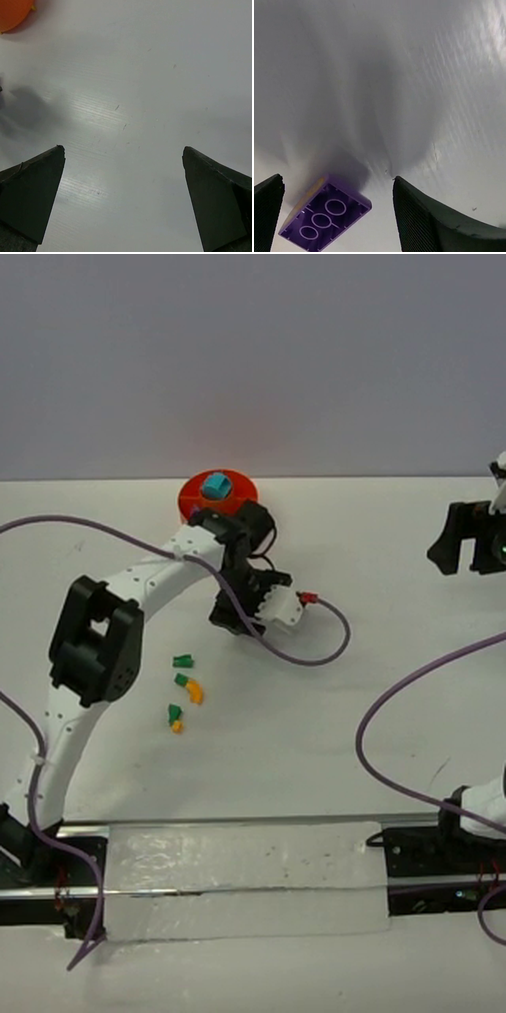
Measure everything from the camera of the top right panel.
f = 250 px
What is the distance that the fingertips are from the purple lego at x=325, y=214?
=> That's about 0.9in.
